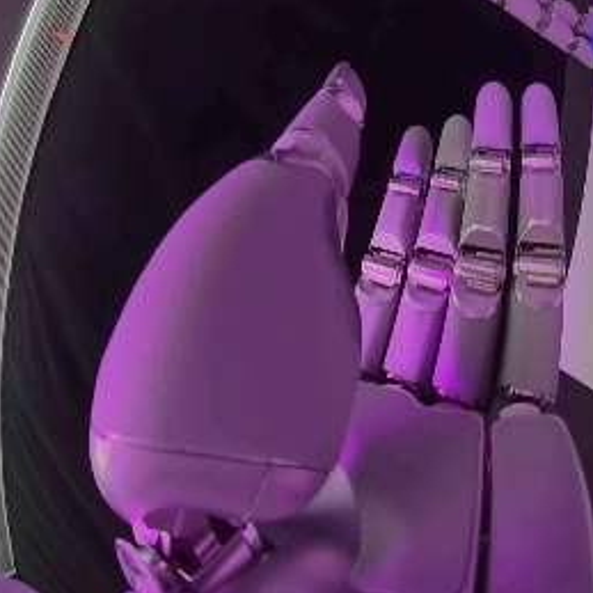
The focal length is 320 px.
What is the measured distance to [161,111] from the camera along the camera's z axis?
631 millimetres

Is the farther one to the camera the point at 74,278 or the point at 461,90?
the point at 74,278

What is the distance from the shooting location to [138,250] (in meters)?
0.654

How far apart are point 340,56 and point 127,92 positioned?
0.575 meters

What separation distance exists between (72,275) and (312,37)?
788 mm

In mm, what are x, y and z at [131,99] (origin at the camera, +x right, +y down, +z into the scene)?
(-438, -380, 671)

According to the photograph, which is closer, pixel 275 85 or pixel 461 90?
pixel 461 90

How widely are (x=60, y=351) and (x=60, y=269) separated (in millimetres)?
189

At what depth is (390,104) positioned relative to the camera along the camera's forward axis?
458 mm

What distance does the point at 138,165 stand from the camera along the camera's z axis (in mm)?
655

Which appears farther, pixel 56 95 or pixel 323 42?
pixel 56 95

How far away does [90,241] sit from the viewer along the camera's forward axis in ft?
2.354

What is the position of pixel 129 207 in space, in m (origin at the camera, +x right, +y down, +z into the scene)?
(-0.396, -0.149, 0.665)

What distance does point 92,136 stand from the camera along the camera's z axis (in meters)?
0.726

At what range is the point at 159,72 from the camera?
2.092 ft

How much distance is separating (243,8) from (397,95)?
39.1 centimetres

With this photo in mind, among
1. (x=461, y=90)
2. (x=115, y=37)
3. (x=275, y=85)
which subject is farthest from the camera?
(x=115, y=37)

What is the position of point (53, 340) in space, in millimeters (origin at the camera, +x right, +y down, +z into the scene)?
(-714, 145, 783)

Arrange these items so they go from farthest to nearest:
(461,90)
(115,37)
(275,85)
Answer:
(115,37), (275,85), (461,90)

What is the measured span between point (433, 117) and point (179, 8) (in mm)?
671

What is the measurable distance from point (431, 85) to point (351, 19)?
0.622ft

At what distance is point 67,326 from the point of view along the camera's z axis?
0.755 metres

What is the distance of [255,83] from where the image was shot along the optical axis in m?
0.545
